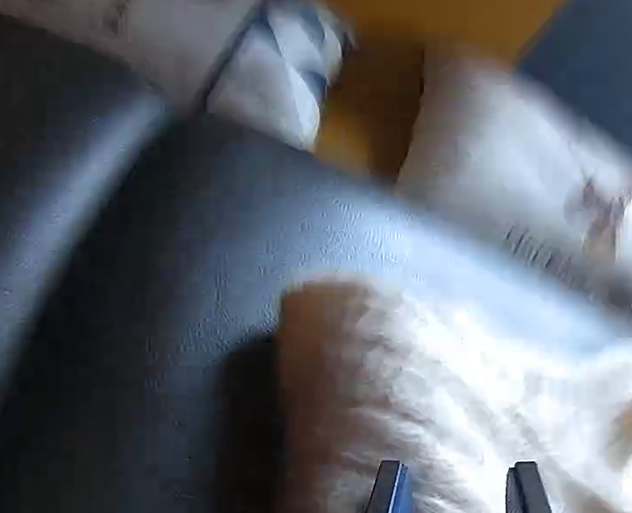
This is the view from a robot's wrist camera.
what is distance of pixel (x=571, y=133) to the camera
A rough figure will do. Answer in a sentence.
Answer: From the viewpoint of this photo, pixel (x=571, y=133) is 0.69 meters away.
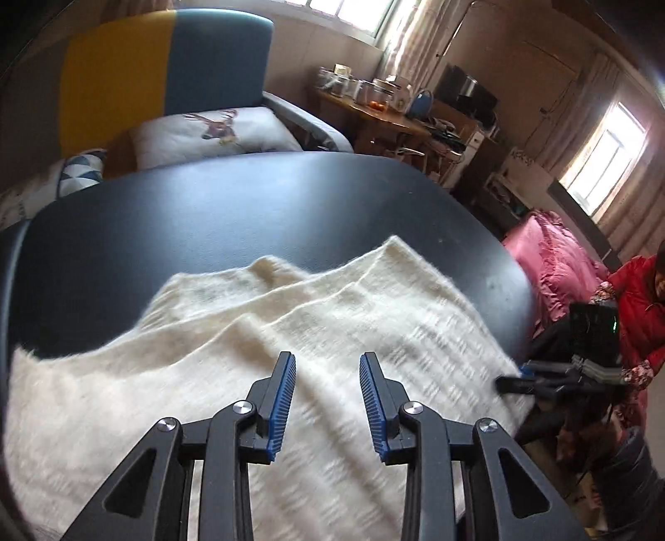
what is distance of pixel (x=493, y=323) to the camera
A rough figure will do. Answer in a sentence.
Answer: From the viewpoint of this photo, pixel (x=493, y=323) is 0.32 meters away.
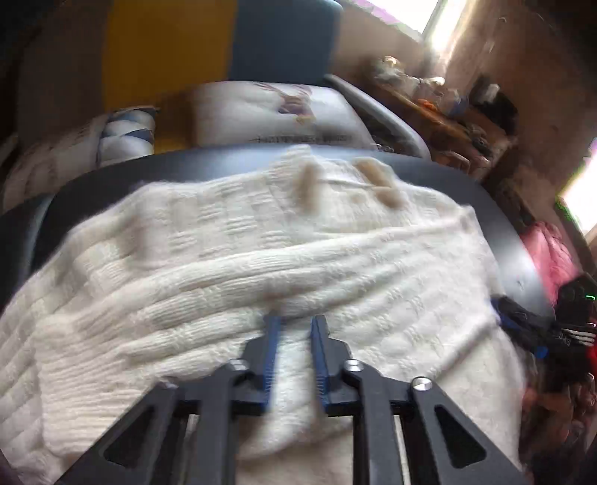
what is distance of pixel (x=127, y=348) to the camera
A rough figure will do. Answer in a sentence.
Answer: From the viewpoint of this photo, pixel (x=127, y=348) is 0.08 meters away.
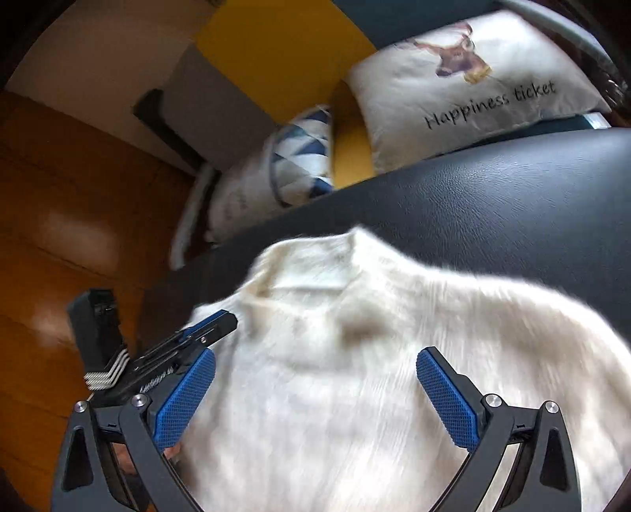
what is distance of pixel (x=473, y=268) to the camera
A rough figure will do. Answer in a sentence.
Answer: From the viewpoint of this photo, pixel (x=473, y=268) is 0.12 meters away.
